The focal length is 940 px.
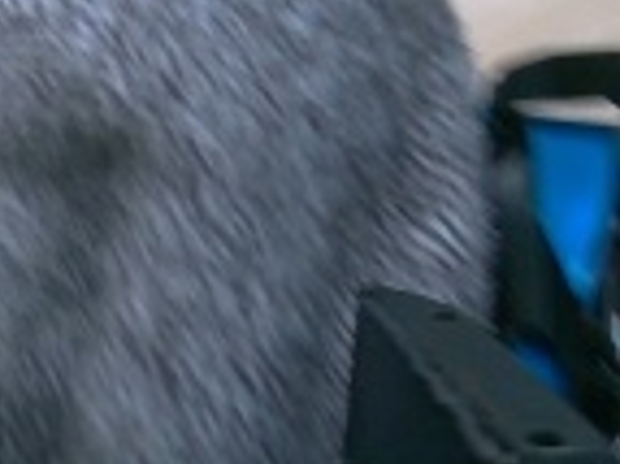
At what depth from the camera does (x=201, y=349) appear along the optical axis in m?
0.097

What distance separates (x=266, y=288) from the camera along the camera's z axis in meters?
0.101

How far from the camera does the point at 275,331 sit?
3.93 inches

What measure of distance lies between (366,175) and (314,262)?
1.3cm

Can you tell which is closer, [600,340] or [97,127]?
[97,127]

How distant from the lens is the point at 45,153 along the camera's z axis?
10.6 cm

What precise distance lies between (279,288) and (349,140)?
2.0cm

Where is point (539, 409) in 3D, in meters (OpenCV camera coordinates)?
(0.017, 0.014, 0.078)

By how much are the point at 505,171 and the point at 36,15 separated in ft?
0.246

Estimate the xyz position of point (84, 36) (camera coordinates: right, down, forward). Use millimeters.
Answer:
(-26, -23, 110)

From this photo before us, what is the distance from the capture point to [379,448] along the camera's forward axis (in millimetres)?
90

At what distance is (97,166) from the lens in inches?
4.13

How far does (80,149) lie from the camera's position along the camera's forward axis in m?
0.105

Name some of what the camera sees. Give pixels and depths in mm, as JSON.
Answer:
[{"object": "grey knitted cloth", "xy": [205, 349], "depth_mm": 97}]

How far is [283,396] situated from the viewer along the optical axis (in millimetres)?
98

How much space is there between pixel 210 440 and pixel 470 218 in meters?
0.050

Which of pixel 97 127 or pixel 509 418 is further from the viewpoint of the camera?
pixel 97 127

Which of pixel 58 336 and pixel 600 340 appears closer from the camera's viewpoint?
pixel 58 336
